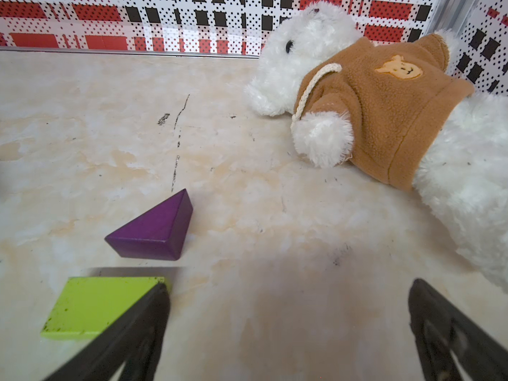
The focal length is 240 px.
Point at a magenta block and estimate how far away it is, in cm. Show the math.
Position in the image: (150, 237)
Edge pixels: (144, 213), (173, 260)
Span in pixels = sqrt((173 - 144)^2 + (260 - 213)^2) = 55 px
Actual span ≈ 3.7 cm
Depth = focal length * actual span / span in pixels = 240 * 3.7 / 55 = 16.1 cm
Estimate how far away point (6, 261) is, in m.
0.170
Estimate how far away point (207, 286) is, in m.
0.167
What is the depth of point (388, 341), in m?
0.155
